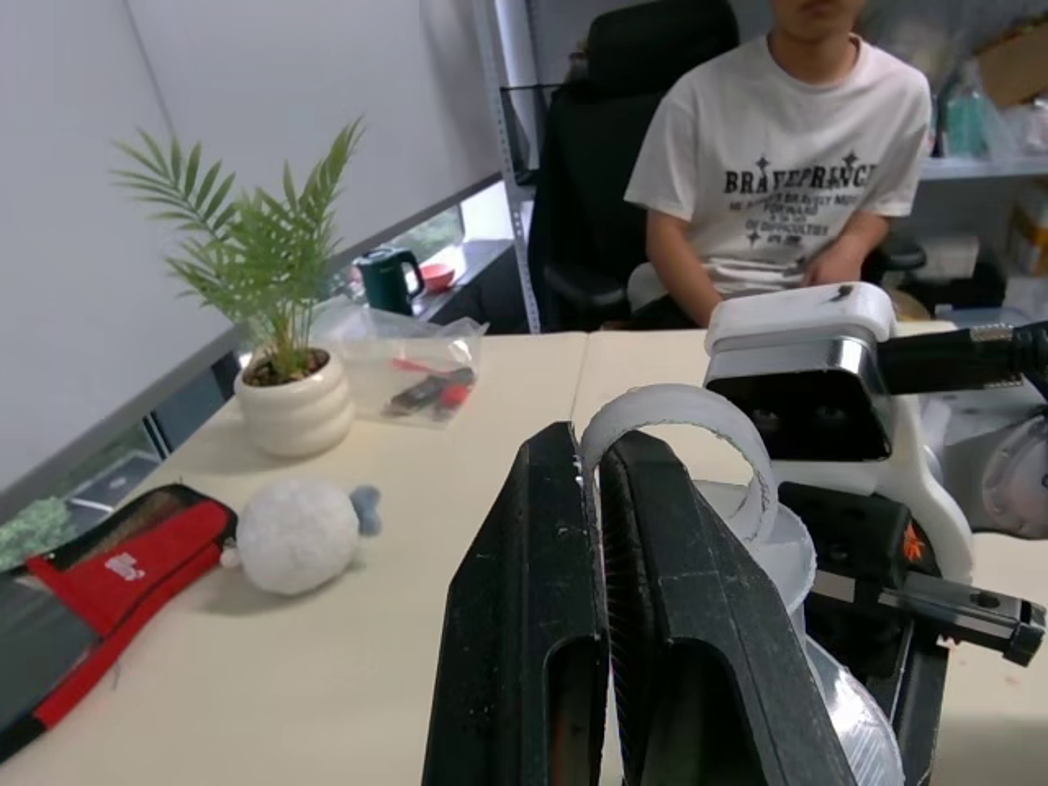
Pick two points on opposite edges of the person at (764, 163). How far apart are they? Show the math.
Real size: about 47.8 cm
Edges: (636, 163), (922, 163)
Size in pixels = 922 - 636 = 286 px
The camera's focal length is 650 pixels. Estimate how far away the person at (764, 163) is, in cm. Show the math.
Distance from the camera = focal length * real size / size in pixels = 650 * 47.8 / 286 = 108.6 cm
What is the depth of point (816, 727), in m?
0.055
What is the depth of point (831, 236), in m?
1.092
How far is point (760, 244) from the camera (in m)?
1.118
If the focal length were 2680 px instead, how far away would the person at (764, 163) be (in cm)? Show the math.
Distance from the camera = focal length * real size / size in pixels = 2680 * 47.8 / 286 = 447.9 cm
